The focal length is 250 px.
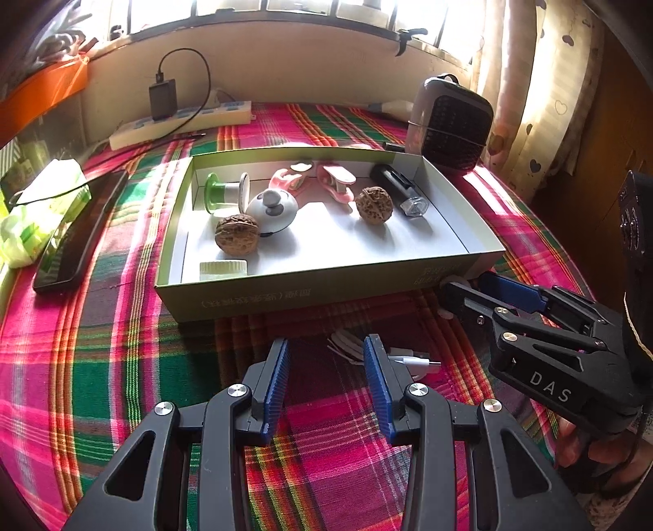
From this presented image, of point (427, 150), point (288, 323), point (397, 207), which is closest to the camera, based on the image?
point (288, 323)

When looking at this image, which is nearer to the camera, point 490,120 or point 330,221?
point 330,221

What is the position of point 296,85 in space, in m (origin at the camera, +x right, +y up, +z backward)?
(-0.062, 0.396, -0.408)

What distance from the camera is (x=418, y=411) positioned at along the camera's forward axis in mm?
69

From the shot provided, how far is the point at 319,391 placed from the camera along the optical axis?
0.396 ft

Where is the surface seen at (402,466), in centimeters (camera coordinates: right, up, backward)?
(4.0, -9.8, -9.9)

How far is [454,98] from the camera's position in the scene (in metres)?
0.219

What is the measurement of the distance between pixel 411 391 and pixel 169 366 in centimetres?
12.2

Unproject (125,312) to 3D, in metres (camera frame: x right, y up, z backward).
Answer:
(-0.131, -0.023, -0.125)

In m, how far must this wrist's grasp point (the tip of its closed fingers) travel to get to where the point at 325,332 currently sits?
0.012

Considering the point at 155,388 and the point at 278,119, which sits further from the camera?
the point at 278,119

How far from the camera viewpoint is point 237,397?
0.072 metres

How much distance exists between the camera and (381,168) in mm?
233

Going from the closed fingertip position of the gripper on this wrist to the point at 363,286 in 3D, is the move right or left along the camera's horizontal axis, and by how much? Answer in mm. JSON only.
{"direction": "right", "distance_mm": 22}

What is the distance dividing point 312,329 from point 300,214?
0.100m

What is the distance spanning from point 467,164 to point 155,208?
1.250 ft

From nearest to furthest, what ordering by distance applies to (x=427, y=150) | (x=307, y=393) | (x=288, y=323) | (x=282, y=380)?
(x=282, y=380) < (x=307, y=393) < (x=288, y=323) < (x=427, y=150)

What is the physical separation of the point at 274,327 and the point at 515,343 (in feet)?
0.401

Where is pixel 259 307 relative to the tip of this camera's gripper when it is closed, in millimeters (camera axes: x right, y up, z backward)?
(-36, 18, -4)

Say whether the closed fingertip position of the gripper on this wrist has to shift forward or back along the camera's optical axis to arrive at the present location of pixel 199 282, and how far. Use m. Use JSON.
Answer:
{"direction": "back", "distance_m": 0.025}

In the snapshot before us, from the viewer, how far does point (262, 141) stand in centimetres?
28.2

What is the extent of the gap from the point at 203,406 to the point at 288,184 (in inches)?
6.79

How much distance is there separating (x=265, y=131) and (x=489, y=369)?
1.220 feet

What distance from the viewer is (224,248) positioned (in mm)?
153

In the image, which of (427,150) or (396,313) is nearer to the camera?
(396,313)

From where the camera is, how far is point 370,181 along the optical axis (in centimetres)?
24.8

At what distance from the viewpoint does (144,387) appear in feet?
0.335
